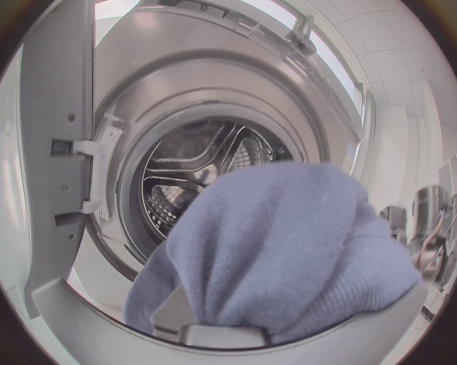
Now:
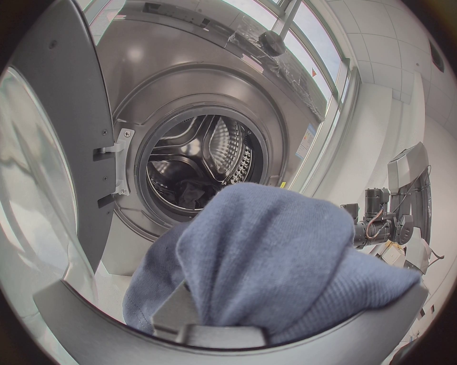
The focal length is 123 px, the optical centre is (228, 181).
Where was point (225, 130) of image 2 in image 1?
[245, 159]
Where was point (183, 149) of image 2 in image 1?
[197, 175]
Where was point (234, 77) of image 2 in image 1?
[260, 71]
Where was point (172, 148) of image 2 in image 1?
[186, 173]
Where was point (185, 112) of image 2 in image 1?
[192, 109]
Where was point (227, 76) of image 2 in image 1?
[251, 70]
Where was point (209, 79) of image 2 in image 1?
[228, 71]
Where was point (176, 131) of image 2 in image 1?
[190, 152]
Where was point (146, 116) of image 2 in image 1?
[140, 112]
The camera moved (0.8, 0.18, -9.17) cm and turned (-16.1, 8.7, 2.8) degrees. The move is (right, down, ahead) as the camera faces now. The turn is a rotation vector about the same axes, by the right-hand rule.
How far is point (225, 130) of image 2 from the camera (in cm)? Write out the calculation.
Match in image 1: (245, 159)
Lens distortion: small
Corrected for the turn = (245, 159) rotated by (16.1, -8.7, -2.8) degrees = (225, 120)
Parallax in y = 120 − 130 = -10 px
Pixels from centre = 120 − 181 = -61 px
Depth = (focal length × move down − pixels from centre × move ahead) ÷ parallax = (123 × 0.18 − (-61) × (-9.17)) ÷ (-10) = (22.14 − 559.37) ÷ (-10) = -537.23 ÷ (-10) = 53.7 cm
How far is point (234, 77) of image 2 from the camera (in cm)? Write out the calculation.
Match in image 1: (260, 71)
Lens distortion: too large to triangulate
Depth ≈ 18.4 cm
